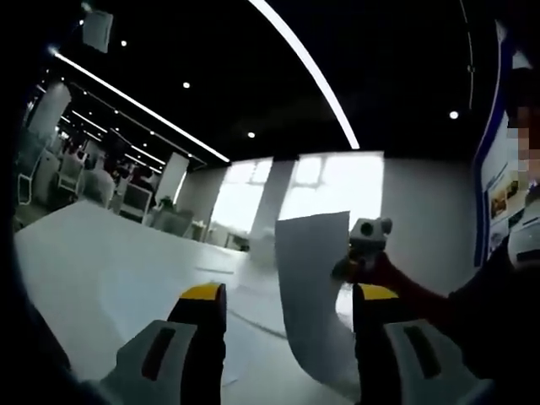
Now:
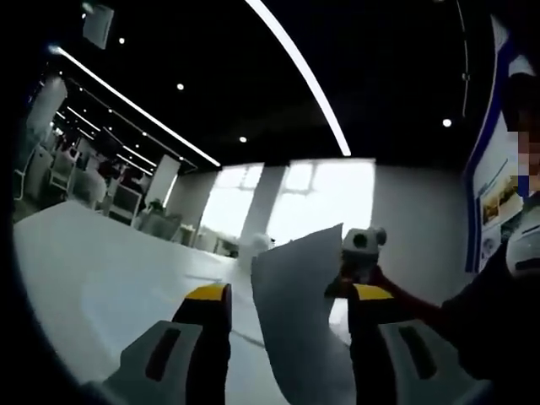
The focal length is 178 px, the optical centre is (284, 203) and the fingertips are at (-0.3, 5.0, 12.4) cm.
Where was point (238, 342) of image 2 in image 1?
[252, 331]
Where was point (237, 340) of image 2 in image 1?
[251, 328]
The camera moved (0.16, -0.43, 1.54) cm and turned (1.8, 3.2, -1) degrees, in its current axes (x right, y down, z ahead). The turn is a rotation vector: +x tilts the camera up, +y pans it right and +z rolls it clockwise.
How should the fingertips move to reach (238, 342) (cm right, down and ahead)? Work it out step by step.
Match in image 1: (252, 331)
Lens distortion: too large to triangulate
Estimated depth ~ 22.9 cm
Right of the camera ~ -7.9 cm
Down from the camera ~ 24.1 cm
Offset = (right, down, depth) - fingertips = (-7.9, 24.1, 22.9) - (-0.3, 5.0, 12.4) = (-7.6, 19.1, 10.5) cm
Between the fingers? no
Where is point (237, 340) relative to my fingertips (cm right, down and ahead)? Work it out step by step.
Match in image 1: (251, 328)
Lens distortion: too large to triangulate
Estimated depth ~ 23.7 cm
Right of the camera ~ -8.3 cm
Down from the camera ~ 24.2 cm
Offset = (right, down, depth) - fingertips = (-8.3, 24.2, 23.7) - (-0.3, 5.0, 12.4) = (-8.0, 19.2, 11.3) cm
Between the fingers? no
